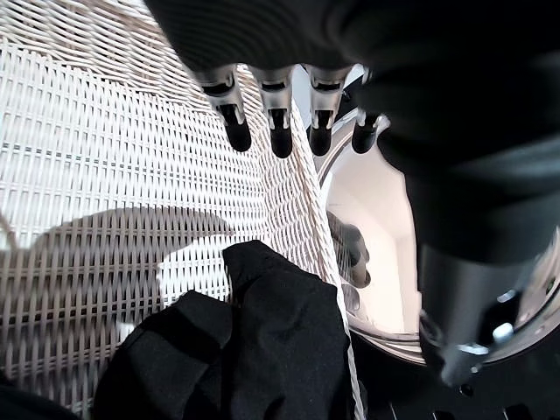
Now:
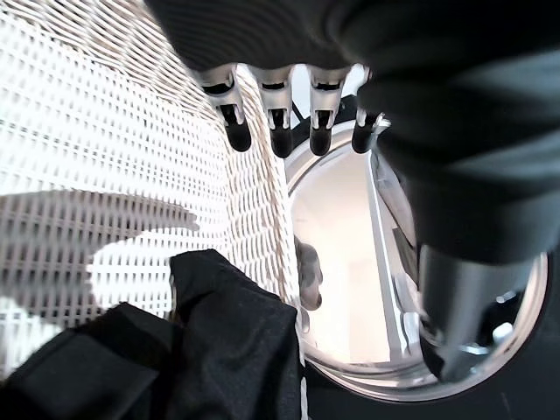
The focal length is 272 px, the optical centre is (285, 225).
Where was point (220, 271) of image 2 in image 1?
[265, 258]
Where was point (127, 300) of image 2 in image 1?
[193, 288]
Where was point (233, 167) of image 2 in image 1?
[266, 162]
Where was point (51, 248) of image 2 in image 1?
[131, 252]
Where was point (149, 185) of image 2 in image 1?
[196, 191]
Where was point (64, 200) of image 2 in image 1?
[134, 214]
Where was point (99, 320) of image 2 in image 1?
[174, 306]
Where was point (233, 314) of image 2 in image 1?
[279, 294]
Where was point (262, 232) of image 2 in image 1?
[298, 219]
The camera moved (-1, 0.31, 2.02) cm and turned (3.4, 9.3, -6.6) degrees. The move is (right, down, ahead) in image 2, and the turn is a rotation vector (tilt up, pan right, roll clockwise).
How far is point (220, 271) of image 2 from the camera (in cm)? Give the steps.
Match in image 1: (265, 258)
Lens distortion: small
Corrected for the turn = (265, 258) rotated by (-3.4, -9.3, 6.6) degrees = (215, 270)
Disparity in x = 215 − 220 = -5 px, too small to triangulate
Depth by eye ≈ 20.6 cm
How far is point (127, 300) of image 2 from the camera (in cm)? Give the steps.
Match in image 1: (193, 288)
Lens distortion: small
Corrected for the turn = (193, 288) rotated by (-3.4, -9.3, 6.6) degrees = (130, 296)
Disparity in y = 296 − 300 = -4 px, too small to triangulate
Depth by eye ≈ 18.4 cm
